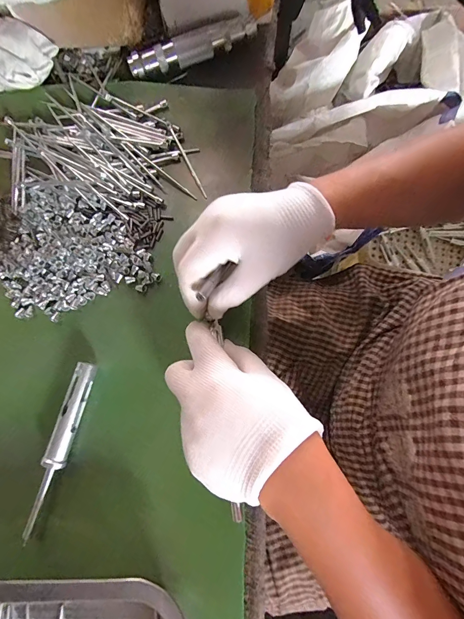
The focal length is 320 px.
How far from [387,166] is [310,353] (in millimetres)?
227

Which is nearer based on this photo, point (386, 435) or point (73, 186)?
point (386, 435)

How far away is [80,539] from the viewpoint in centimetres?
26.2

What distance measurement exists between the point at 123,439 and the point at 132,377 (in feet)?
0.18

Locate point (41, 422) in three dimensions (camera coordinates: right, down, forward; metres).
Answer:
(-0.174, 0.103, 0.289)

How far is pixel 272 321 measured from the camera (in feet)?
1.28

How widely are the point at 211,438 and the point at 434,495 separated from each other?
147mm

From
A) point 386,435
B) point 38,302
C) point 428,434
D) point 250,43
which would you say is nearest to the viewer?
point 428,434

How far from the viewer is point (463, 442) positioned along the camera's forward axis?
0.597 feet

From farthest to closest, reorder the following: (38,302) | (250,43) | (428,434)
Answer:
(250,43) > (38,302) > (428,434)

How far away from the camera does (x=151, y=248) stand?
30.9 centimetres

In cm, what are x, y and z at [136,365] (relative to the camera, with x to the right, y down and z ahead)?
(-8.7, 5.1, 28.8)

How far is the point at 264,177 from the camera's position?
1.073 ft

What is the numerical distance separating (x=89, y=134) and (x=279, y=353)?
12.77 inches

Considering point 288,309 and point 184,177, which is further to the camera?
point 288,309

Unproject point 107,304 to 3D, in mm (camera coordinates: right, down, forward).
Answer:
(-119, -5, 302)

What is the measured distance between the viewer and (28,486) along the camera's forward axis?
10.74 inches

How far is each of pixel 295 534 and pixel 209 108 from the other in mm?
392

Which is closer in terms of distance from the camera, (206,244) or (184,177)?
(206,244)

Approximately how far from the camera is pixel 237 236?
227mm

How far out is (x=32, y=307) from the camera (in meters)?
0.30

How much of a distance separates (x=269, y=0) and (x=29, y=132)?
0.29 meters

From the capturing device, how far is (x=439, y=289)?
249 millimetres
